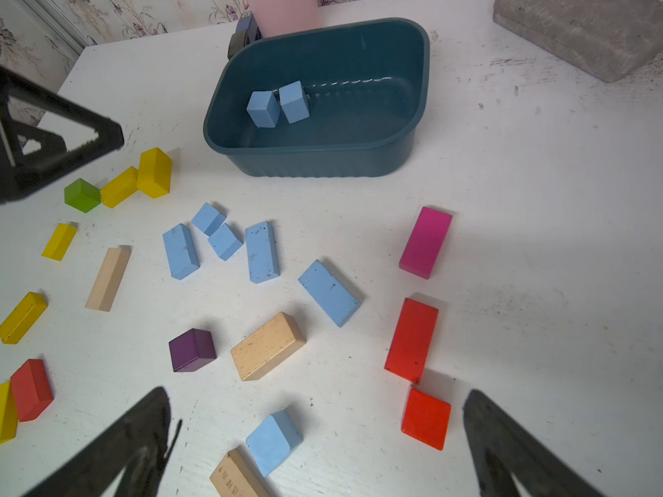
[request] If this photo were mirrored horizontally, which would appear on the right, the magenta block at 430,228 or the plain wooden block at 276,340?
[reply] The plain wooden block.
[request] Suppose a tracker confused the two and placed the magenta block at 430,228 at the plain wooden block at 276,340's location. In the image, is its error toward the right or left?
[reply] Left.
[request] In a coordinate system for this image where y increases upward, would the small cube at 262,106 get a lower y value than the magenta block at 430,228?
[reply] No.
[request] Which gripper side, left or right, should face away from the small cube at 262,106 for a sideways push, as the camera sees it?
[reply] Right.
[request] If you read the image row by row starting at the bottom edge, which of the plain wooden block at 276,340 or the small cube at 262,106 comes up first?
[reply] The plain wooden block.
